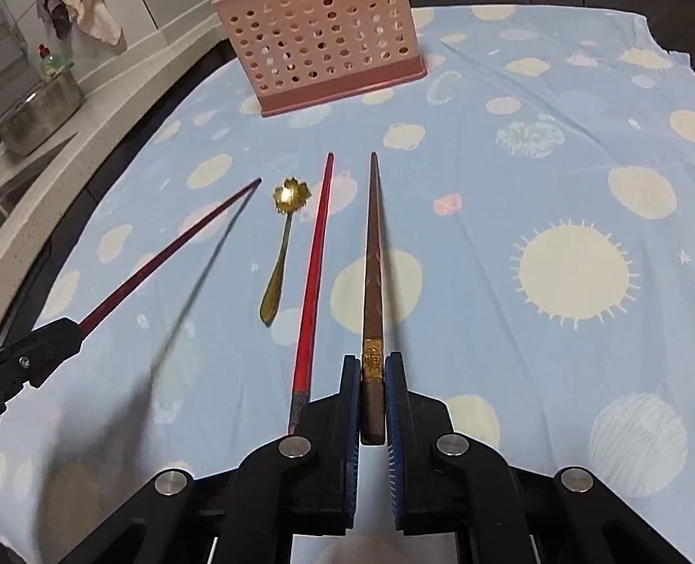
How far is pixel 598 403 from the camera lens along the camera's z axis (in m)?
0.140

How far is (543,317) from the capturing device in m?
0.175

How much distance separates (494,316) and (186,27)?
103.1 centimetres

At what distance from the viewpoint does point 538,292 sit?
7.23 inches

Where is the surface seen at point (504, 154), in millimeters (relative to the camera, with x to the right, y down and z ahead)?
(108, -88, 253)

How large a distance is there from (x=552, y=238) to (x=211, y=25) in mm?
901

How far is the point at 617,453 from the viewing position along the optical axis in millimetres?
125

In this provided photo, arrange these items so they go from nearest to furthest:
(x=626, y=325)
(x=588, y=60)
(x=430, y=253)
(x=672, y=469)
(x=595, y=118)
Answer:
(x=672, y=469), (x=626, y=325), (x=430, y=253), (x=595, y=118), (x=588, y=60)

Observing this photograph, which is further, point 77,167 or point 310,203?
point 77,167

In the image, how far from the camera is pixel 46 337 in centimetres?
14.7

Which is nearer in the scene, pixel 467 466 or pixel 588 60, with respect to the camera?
pixel 467 466

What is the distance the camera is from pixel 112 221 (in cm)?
38.1

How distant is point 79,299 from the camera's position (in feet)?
1.043

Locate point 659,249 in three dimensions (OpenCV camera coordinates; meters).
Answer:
(0.170, -0.017, 0.170)

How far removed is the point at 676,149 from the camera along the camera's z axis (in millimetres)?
206

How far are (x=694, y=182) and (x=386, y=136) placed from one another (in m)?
0.240

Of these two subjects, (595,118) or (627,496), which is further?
(595,118)

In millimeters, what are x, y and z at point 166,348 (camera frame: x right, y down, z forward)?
(-118, 43, 240)

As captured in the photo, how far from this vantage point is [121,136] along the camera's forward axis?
0.512m

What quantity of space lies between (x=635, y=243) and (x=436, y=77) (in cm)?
26.0

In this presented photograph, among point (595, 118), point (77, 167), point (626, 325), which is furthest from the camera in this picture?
point (77, 167)

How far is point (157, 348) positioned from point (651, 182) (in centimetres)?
34.1

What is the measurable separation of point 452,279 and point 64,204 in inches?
19.02
